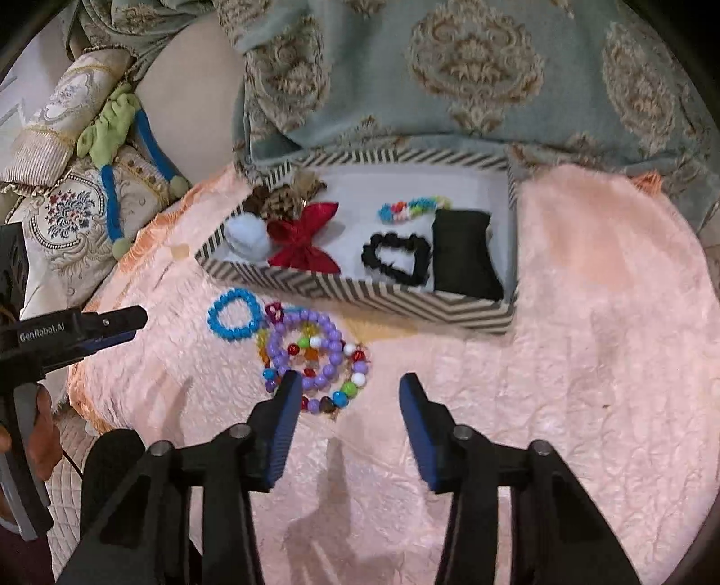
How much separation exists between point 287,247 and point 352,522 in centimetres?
23.5

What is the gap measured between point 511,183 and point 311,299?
9.18 inches

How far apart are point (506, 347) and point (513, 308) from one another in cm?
3.3

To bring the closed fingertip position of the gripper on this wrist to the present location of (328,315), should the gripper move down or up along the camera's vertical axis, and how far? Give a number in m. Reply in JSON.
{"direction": "up", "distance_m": 0.030}

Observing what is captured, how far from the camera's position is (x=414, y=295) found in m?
0.176

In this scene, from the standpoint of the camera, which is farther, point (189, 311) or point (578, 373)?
point (189, 311)

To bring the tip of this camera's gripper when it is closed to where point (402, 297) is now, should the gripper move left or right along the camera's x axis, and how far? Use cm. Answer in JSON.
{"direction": "right", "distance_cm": 3.6}

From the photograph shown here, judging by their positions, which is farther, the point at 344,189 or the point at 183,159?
the point at 183,159

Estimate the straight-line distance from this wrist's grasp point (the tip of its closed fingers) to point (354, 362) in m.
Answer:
0.060

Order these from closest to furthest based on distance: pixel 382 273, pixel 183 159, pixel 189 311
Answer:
pixel 382 273 → pixel 189 311 → pixel 183 159

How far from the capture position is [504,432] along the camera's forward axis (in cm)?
13.2

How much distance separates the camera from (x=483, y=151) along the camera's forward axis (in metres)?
0.301

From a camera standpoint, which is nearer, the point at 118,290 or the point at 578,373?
the point at 578,373

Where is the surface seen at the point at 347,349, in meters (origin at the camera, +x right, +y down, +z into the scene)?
(0.000, 0.030, 0.195)

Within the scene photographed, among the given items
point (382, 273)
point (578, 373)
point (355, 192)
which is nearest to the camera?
point (578, 373)

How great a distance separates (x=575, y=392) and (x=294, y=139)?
1.703ft

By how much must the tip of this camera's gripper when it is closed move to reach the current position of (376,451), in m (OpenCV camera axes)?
(0.016, 0.049, 0.018)

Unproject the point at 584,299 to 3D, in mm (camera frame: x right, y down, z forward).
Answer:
(193, -6, 163)

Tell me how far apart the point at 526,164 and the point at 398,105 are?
202 mm

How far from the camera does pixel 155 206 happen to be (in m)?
0.639

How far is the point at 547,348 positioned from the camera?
6.06 inches

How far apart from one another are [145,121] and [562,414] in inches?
43.25

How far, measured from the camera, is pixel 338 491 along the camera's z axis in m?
0.136

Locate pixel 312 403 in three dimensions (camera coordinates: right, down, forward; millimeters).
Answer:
(-23, 64, 174)

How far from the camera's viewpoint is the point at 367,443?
152 mm

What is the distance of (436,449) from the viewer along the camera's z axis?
7.1 centimetres

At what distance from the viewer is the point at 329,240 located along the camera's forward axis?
28.4 cm
